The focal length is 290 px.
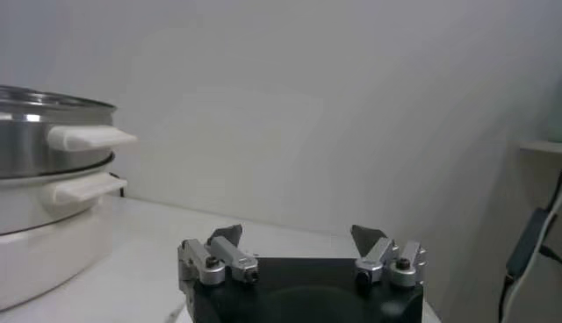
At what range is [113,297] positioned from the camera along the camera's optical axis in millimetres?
348

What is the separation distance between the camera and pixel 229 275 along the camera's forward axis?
5.95 inches

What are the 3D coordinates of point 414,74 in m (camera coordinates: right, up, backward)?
(0.264, 0.184, -0.587)

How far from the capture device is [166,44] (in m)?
0.63

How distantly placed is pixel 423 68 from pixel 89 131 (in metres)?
0.58

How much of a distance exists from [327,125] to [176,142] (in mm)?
337

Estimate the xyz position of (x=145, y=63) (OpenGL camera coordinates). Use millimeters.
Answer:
(-307, 224, -640)

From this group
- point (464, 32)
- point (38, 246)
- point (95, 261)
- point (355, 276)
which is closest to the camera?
point (355, 276)

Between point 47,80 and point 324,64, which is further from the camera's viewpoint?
point 47,80

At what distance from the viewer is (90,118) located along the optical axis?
13.13 inches

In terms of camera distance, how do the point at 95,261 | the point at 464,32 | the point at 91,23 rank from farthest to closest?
the point at 91,23 > the point at 464,32 > the point at 95,261

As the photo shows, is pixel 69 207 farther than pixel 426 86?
No

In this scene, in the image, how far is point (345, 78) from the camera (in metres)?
0.60

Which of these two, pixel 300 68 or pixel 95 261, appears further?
pixel 300 68

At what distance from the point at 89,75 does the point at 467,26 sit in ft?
2.66

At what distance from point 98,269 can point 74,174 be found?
0.15 meters

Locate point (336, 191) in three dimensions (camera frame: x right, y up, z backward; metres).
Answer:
(0.115, -0.059, -0.638)

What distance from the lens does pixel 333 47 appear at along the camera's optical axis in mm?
591

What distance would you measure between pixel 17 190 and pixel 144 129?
399mm

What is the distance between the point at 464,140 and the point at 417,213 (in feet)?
0.59

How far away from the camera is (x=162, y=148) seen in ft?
2.15

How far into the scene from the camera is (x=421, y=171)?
2.030ft

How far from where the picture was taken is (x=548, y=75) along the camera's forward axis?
576 millimetres
